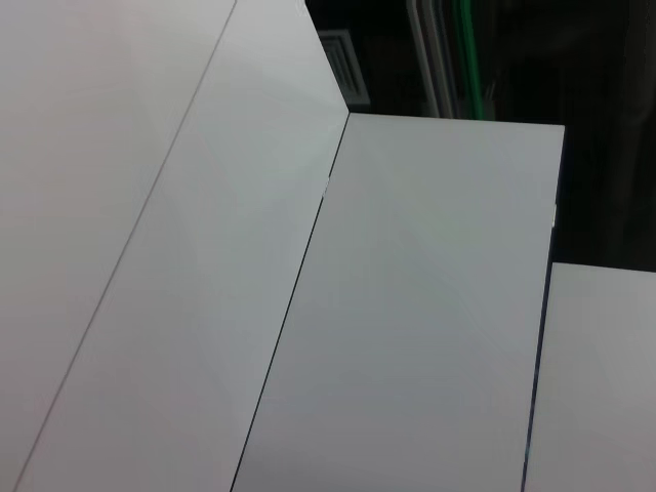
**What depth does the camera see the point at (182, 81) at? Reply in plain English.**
Roughly 72.7 cm.

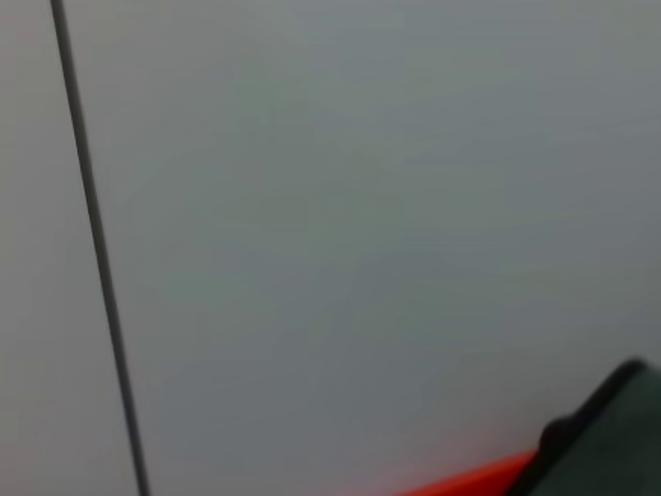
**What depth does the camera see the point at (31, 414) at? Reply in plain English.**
Roughly 34.3 cm.

